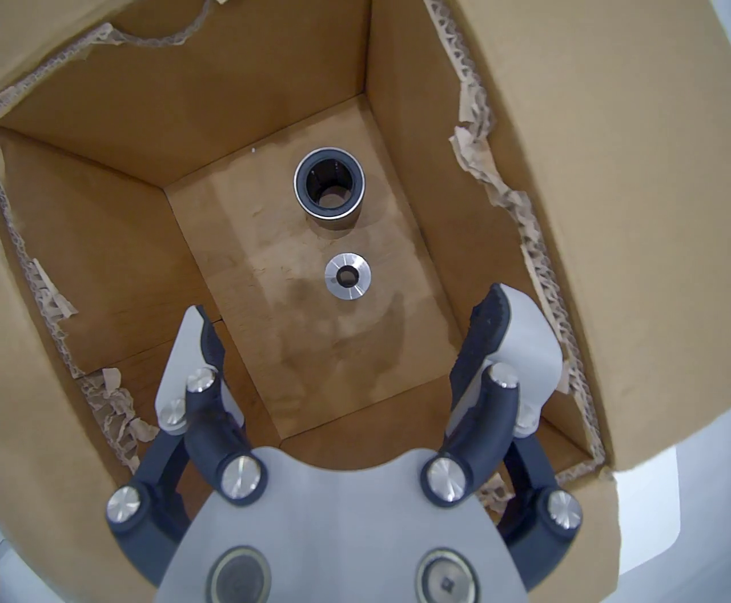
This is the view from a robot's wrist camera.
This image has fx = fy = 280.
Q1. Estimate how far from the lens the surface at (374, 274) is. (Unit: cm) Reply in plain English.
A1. From where the picture was taken, the surface at (374, 274) is about 26.8 cm away.

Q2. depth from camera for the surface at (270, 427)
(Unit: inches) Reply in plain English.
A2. From where the picture was taken, the surface at (270, 427) is about 10.8 in away.

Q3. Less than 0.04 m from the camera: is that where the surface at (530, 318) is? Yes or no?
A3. No

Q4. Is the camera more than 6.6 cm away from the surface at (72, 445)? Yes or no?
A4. Yes

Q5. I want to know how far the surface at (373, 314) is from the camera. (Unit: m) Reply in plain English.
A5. The range from the camera to the surface at (373, 314) is 0.271 m.

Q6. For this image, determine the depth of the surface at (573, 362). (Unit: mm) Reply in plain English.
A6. The surface at (573, 362) sits 122 mm from the camera.

